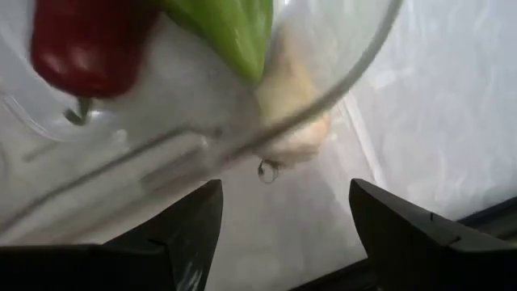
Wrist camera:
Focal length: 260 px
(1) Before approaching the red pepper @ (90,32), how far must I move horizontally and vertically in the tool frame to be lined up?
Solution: Left: 3.8 inches and up: 2.5 inches.
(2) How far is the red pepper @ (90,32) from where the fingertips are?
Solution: Roughly 4.9 inches.
